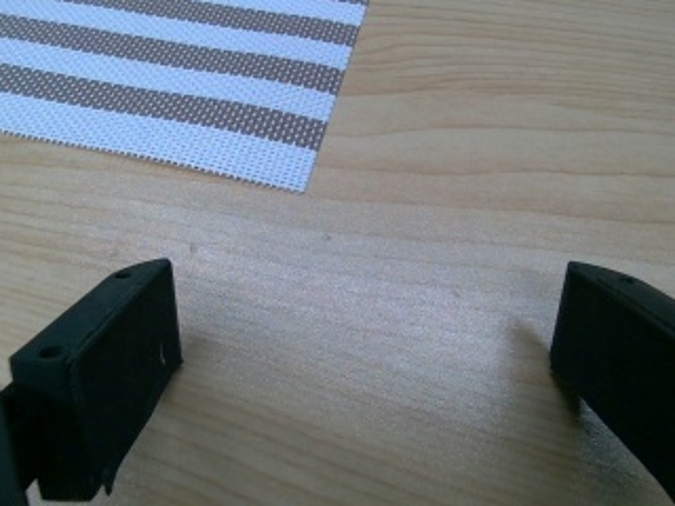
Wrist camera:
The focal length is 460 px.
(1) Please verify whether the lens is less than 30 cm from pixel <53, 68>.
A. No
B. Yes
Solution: B
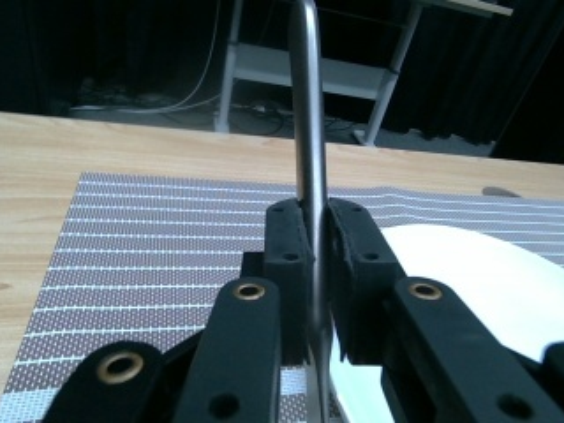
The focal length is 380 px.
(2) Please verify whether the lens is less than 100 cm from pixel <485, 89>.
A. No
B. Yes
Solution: A
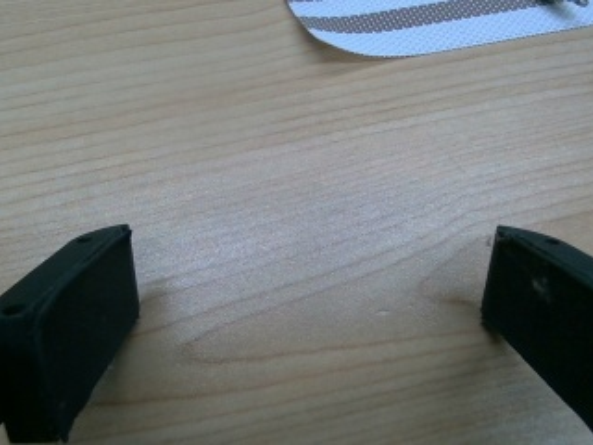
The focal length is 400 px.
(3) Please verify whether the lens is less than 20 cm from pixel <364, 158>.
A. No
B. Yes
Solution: B
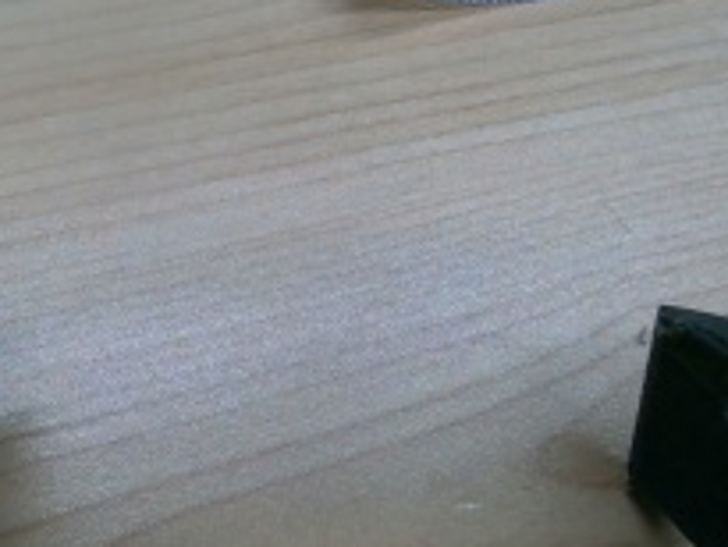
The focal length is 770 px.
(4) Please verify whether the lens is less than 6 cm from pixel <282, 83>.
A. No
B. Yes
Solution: A
